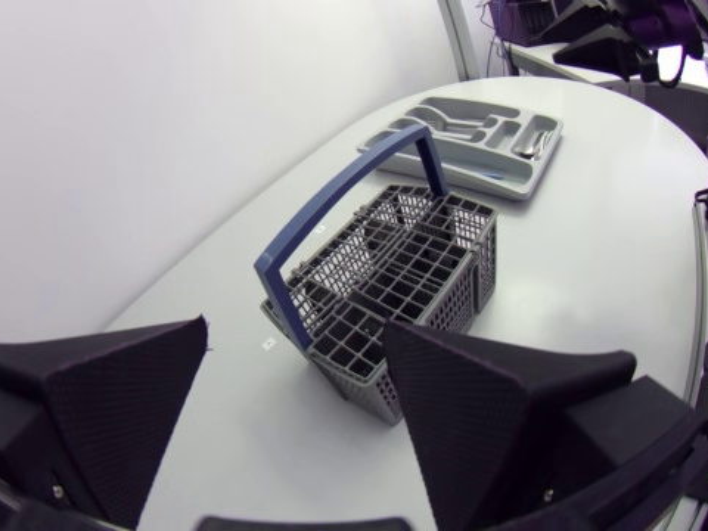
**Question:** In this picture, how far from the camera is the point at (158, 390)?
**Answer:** 6.9 centimetres

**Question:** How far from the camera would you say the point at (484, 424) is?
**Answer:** 5.4 centimetres

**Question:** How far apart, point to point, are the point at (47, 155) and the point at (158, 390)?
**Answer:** 65.4 centimetres

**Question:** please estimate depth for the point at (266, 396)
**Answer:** 38.2 centimetres

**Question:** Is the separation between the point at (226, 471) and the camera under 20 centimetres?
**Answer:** no

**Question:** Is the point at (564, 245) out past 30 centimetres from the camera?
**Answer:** yes

